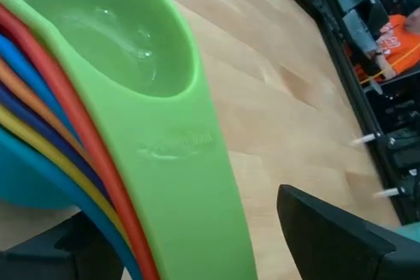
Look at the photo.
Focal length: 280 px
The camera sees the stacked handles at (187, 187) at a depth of 7 cm.
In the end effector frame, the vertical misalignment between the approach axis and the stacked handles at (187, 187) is 2 cm up.
